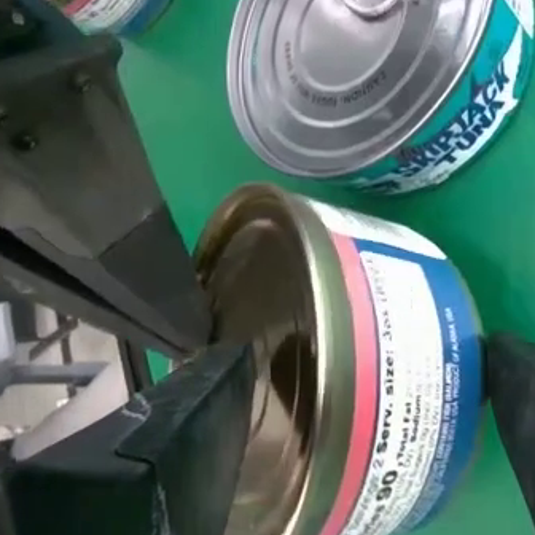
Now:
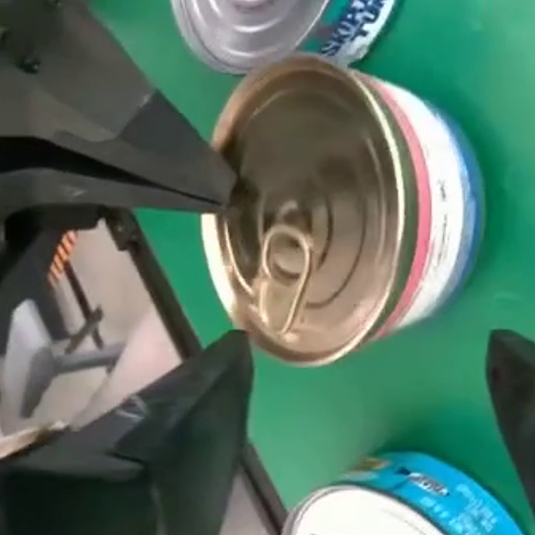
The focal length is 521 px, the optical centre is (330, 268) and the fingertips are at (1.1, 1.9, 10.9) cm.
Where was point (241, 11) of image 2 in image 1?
[307, 100]
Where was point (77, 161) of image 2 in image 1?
[39, 261]
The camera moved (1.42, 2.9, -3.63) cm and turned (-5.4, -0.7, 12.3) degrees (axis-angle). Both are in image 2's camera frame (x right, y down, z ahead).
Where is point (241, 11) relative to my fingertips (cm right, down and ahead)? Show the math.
In image 1: (307, 100)
Lens distortion: small
Corrected for the turn = (307, 100) rotated by (5.4, 0.7, -12.3) degrees = (271, 53)
Shift in y = 53 - 11 = 42 px
Pixels from centre = 53 - 268 = -215 px
Depth = (focal length × move down - pixels from centre × move ahead) / shift = (521 × 2.9 - (-215) × (-3.63)) / 42 = (1510.9 - 780.45) / 42 = 730.45 / 42 = 17.4 cm
Right of the camera = (x - centre x) × depth / focal length = (241 - 330) × 17.4 / 521 = -3.0 cm
Down from the camera = (y - centre y) × depth / focal length = (11 - 268) × 17.4 / 521 = -8.6 cm
Offset = (right, down, depth) - fingertips = (-3.0, -8.6, 17.4) - (1.1, 1.9, 10.9) = (-4.1, -10.5, 6.5) cm
Would closing now pinch that exact spot? no
